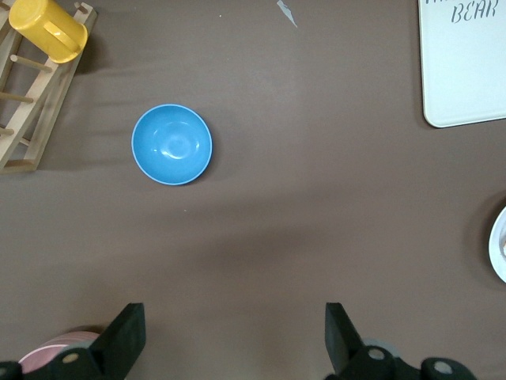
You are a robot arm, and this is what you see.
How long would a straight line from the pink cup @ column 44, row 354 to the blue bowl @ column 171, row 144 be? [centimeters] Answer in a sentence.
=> The direct distance between the pink cup @ column 44, row 354 and the blue bowl @ column 171, row 144 works out to 45.4 centimeters.
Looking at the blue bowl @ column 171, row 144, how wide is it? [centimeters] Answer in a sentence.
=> In reality, the blue bowl @ column 171, row 144 is 13.4 centimeters wide.
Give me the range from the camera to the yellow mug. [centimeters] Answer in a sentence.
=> The camera is separated from the yellow mug by 42.0 centimeters.
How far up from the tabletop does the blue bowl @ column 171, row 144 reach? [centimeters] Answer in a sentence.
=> In this pose, the height of the blue bowl @ column 171, row 144 is 4.3 centimeters.
